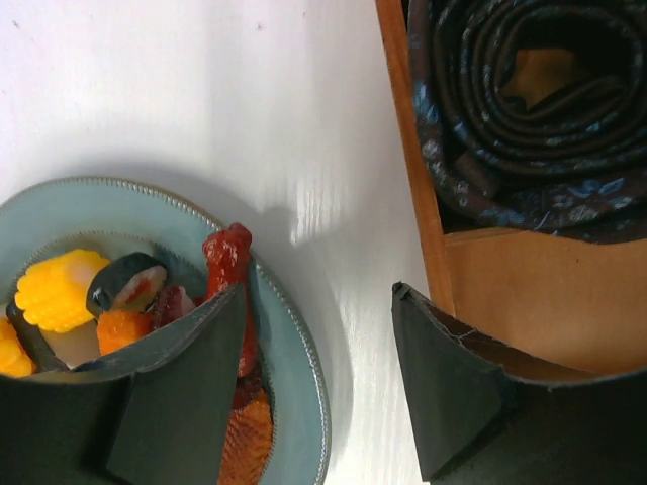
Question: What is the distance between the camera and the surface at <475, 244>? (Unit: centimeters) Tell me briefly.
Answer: From where the picture was taken, the surface at <475, 244> is about 16.2 centimeters away.

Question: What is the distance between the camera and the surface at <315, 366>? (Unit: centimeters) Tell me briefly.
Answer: From where the picture was taken, the surface at <315, 366> is about 17.1 centimeters away.

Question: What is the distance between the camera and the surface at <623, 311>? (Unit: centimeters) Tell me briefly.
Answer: From where the picture was taken, the surface at <623, 311> is about 15.2 centimeters away.

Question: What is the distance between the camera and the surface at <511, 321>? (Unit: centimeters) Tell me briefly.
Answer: From where the picture was taken, the surface at <511, 321> is about 16.5 centimeters away.

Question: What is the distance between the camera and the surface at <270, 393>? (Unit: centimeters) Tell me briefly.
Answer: From where the picture was taken, the surface at <270, 393> is about 18.0 centimeters away.

